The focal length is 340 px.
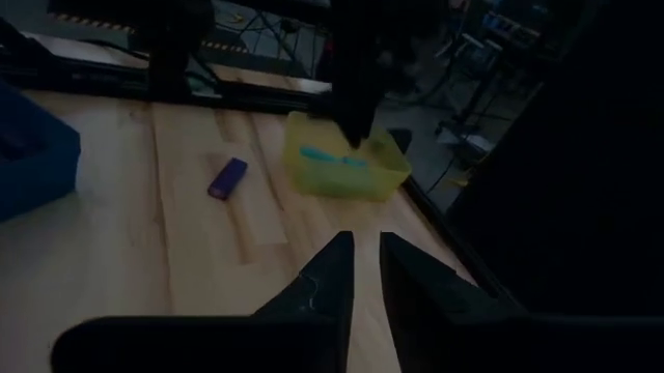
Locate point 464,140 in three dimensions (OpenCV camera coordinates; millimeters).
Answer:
(1142, -431, 2963)

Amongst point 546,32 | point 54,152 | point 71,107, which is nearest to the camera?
point 54,152

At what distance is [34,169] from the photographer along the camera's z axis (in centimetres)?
30.4

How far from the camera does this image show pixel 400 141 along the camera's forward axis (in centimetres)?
69.4

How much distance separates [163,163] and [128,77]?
200 millimetres

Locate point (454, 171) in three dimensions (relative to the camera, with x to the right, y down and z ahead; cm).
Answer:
(94.3, -13.9, 264.0)

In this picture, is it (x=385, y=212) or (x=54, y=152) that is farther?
(x=385, y=212)

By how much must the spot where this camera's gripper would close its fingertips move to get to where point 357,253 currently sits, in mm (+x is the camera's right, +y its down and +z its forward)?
(19, 65, 329)

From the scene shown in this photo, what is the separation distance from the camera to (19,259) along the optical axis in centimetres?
28.9

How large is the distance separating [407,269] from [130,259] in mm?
331

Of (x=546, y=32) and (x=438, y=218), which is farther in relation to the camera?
(x=546, y=32)

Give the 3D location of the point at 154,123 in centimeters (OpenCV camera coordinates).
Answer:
(-26.8, -9.7, 49.5)

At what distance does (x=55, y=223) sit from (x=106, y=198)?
0.053 meters

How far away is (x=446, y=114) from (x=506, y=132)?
2212 mm

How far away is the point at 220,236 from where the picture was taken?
1.256ft

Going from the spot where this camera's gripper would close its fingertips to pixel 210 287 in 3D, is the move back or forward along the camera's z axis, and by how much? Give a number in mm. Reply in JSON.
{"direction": "forward", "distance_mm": 222}

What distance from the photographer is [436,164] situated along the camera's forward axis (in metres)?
2.650

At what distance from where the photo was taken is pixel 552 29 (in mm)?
2327

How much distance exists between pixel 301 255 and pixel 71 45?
0.543m

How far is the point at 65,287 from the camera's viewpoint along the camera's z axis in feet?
0.934

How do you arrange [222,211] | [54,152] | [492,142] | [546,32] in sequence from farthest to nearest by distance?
[492,142]
[546,32]
[222,211]
[54,152]

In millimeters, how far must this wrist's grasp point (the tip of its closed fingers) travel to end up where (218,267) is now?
282

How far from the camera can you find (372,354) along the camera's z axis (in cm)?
33.6

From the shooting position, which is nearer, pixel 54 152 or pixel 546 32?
pixel 54 152

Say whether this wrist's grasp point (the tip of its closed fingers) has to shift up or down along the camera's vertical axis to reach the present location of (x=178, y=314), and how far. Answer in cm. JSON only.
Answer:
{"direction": "down", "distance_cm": 9.4}

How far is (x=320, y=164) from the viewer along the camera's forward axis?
18.53 inches

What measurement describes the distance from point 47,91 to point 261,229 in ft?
1.209
